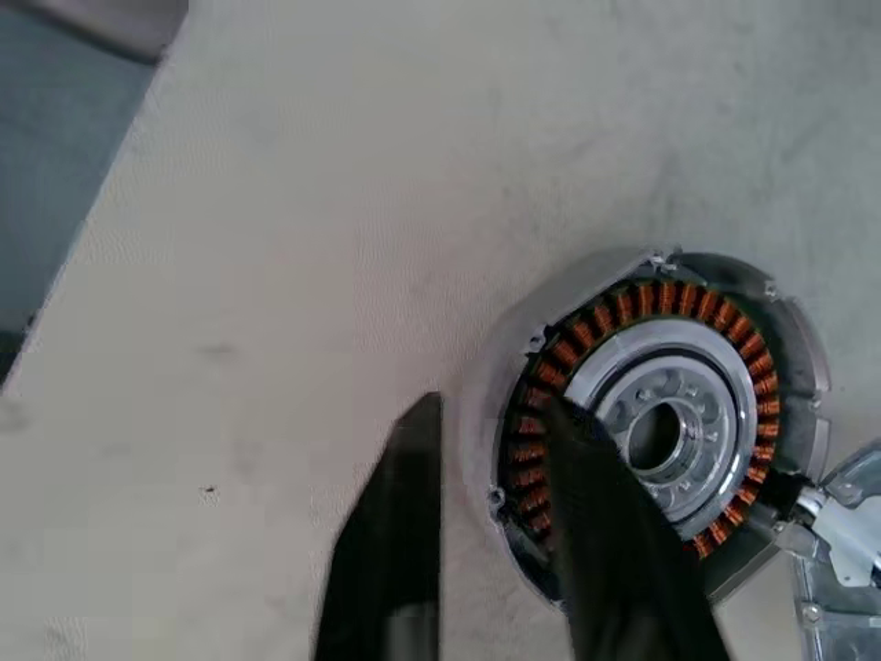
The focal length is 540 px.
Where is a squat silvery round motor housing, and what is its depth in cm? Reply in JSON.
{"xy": [702, 371], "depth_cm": 11.3}
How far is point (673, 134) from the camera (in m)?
0.136
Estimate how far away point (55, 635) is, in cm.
11.3
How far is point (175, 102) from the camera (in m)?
0.109
